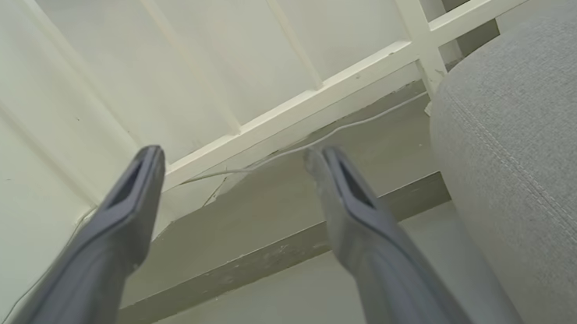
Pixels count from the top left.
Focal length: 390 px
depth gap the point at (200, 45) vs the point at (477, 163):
56.0cm
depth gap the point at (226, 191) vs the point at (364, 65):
26.5cm
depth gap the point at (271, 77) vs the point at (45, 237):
17.6cm
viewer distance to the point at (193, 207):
107.3cm
